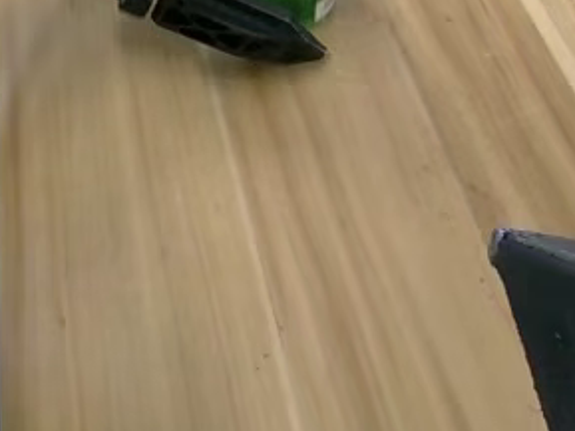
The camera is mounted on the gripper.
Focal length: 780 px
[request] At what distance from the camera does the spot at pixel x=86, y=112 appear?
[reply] 32.1 cm
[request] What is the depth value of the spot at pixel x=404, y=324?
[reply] 28.4 cm
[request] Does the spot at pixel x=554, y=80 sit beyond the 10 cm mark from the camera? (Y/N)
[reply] Y
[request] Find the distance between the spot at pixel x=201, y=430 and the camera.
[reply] 26.3 cm
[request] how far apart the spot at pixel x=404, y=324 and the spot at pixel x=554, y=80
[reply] 12.6 cm
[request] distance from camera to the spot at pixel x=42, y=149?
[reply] 31.1 cm
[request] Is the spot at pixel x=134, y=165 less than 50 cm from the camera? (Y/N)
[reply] Y
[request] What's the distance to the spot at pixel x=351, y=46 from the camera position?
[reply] 34.4 cm
